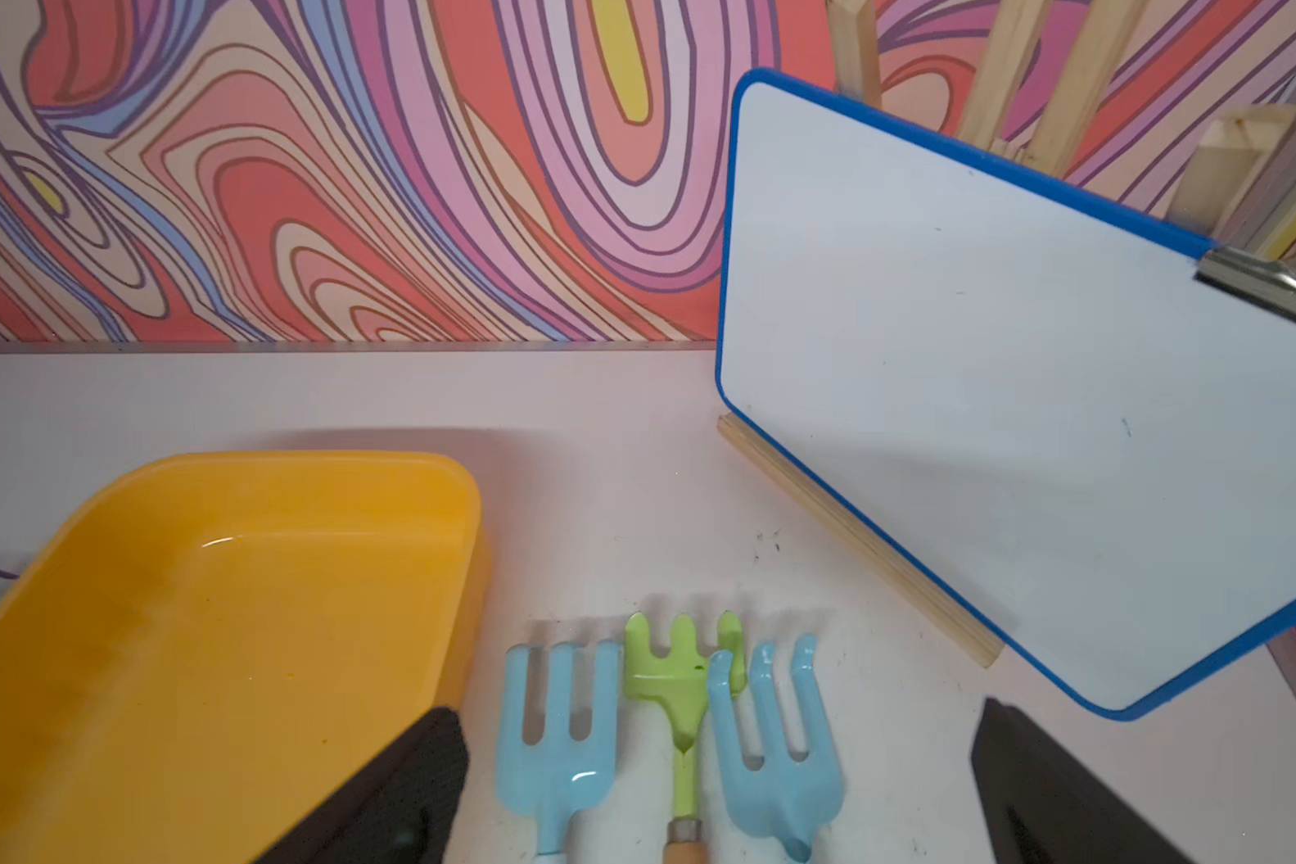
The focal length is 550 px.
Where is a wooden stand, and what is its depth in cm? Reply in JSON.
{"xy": [860, 545], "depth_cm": 33.9}
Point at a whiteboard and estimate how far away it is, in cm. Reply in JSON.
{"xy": [1073, 400], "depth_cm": 21.9}
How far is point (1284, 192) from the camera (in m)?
0.39
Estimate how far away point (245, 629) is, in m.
0.35
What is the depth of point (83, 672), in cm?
32.6
